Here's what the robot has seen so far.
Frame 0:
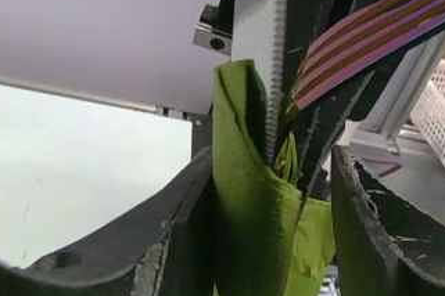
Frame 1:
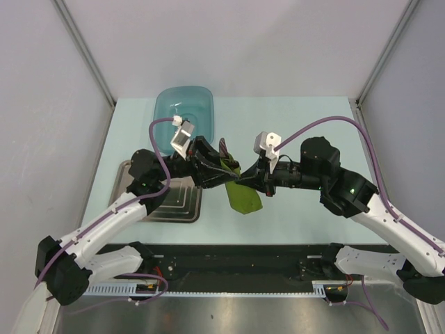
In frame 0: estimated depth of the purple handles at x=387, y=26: 101 millimetres
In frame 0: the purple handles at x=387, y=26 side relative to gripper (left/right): Right
